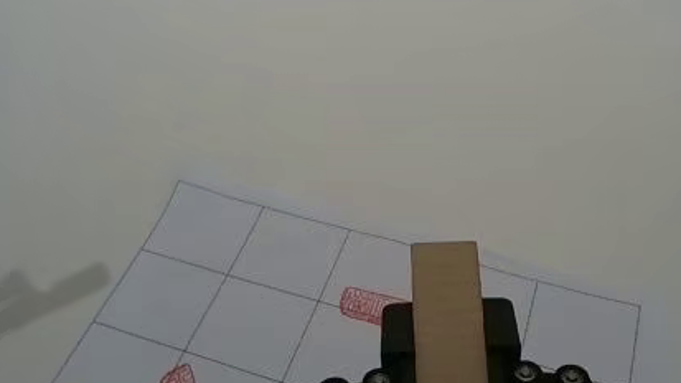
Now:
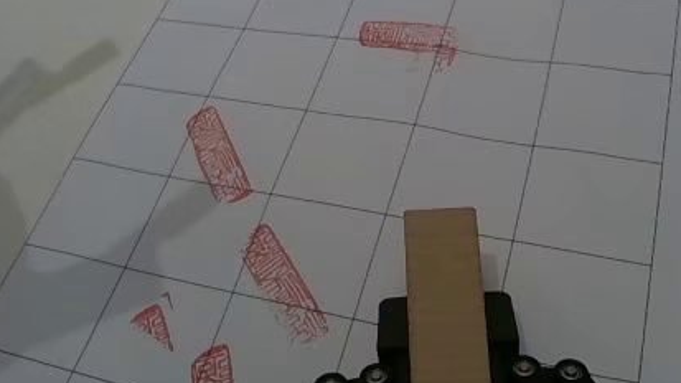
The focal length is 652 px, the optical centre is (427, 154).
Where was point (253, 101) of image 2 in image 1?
[229, 363]
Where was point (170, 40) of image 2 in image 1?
[153, 278]
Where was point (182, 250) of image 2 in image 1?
out of view
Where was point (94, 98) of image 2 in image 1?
[69, 333]
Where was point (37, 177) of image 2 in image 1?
out of view
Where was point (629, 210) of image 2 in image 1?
out of view
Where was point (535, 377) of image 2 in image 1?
on the gripper
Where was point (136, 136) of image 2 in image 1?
out of view
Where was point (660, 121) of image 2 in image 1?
out of view
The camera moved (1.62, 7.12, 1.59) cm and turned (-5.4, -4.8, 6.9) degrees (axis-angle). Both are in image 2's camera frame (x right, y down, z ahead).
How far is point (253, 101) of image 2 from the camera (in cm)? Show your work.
Match in image 1: (229, 363)
Lens distortion: small
Without the rotation = (229, 363) rotated by (5.4, 4.8, -6.9) degrees = (313, 312)
Shift in y = 312 - 101 = 211 px
Pixels from centre = 312 - 154 = 158 px
Depth = (focal length · move down - pixels from centre · move ahead) / shift = (652 · 7.12 - 158 · 1.59) / 211 = (4642.24 - 251.22) / 211 = 4391.02 / 211 = 20.8 cm
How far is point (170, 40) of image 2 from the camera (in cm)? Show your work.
Match in image 1: (153, 278)
Lens distortion: small
Without the rotation = (153, 278) rotated by (5.4, 4.8, -6.9) degrees = (231, 240)
Shift in y = 240 - 40 = 200 px
Pixels from centre = 240 - 154 = 86 px
Depth = (focal length · move down - pixels from centre · move ahead) / shift = (652 · 7.12 - 86 · 1.59) / 200 = (4642.24 - 136.74) / 200 = 4505.5 / 200 = 22.5 cm
